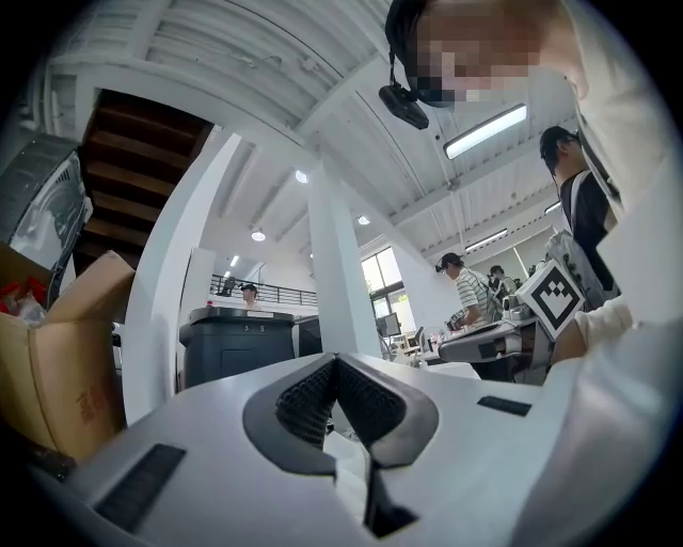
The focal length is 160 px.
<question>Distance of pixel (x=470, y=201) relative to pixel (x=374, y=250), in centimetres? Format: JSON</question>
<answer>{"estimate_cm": 433.7}</answer>
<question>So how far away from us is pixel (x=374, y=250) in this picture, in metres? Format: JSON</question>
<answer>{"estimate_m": 6.605}</answer>
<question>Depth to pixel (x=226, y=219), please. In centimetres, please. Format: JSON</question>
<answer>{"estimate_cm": 545.7}</answer>
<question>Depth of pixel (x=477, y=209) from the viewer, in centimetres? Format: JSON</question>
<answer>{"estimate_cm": 265.1}</answer>
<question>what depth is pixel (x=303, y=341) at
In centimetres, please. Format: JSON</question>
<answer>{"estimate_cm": 111.0}</answer>
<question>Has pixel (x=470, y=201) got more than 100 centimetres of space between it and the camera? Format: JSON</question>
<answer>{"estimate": true}</answer>
